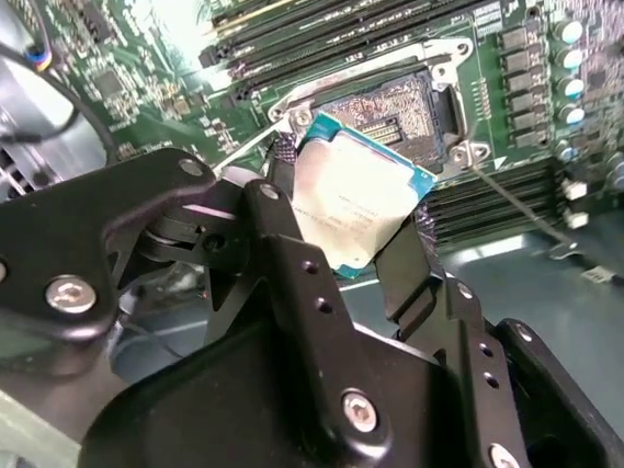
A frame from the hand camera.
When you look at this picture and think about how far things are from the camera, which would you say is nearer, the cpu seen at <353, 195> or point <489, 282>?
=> The cpu seen at <353, 195> is nearer.
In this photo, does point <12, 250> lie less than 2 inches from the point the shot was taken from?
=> no
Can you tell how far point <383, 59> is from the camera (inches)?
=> Maybe 8.0 inches.
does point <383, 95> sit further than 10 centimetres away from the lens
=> yes
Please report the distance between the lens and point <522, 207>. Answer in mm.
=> It's about 248 millimetres away.
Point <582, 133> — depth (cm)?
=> Depth: 22.2 centimetres.
